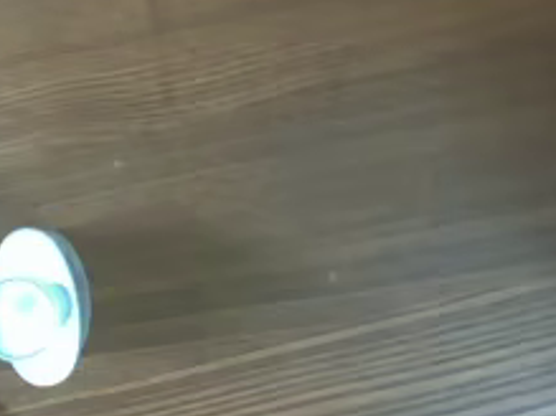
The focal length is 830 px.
distance from camera to the surface at (514,117) (cm): 44.0
measured depth of the surface at (476,300) (cm): 43.4
distance from the surface at (275,171) to the surface at (275,148) (cm): 1.1
distance camera to the surface at (275,171) (cm): 42.1
camera-to-surface at (432,389) distance (cm): 42.9
the surface at (450,227) depth value (cm): 43.3
